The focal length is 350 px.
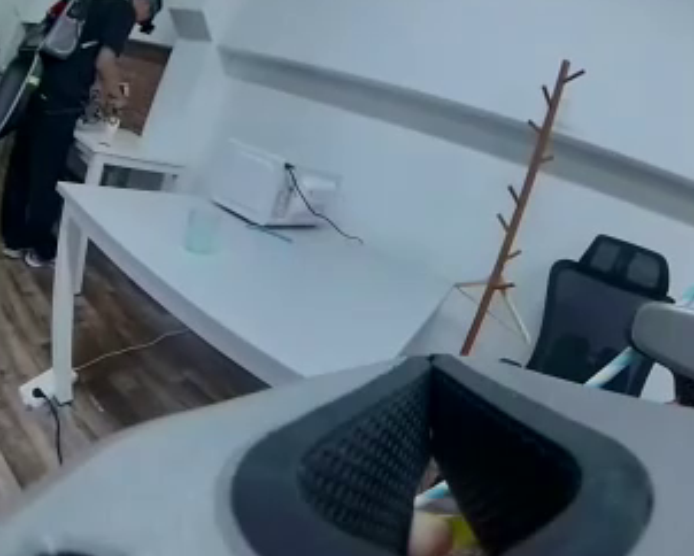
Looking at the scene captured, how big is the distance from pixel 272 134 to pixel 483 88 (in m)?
1.174

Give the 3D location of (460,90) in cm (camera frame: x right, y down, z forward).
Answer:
(46.1, -77.9, 124.8)

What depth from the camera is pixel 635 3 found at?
83.6 centimetres

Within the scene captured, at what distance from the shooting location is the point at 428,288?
121.5cm

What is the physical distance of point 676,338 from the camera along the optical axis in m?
0.110

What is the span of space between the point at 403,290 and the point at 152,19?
6.917ft

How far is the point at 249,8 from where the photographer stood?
5.485 feet

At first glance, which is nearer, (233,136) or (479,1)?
(479,1)

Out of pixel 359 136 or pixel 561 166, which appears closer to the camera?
pixel 561 166

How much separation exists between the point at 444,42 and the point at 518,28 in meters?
0.338

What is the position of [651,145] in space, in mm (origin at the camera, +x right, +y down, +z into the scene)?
(1183, -465, 956)

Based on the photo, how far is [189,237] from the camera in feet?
2.713

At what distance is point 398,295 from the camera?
1.049 meters

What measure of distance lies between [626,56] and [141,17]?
8.226ft

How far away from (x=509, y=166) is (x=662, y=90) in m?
0.753

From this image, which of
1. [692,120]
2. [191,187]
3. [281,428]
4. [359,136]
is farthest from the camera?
[191,187]

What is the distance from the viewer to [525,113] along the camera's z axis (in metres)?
1.153

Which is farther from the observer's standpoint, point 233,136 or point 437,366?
point 233,136

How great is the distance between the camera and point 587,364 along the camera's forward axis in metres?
1.120

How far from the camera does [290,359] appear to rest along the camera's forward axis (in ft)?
1.916

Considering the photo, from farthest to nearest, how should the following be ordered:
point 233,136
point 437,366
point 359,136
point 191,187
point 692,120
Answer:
point 191,187 → point 233,136 → point 359,136 → point 692,120 → point 437,366

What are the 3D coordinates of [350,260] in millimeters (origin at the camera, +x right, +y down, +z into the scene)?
(11, -60, 1244)

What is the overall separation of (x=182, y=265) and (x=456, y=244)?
1.109 metres
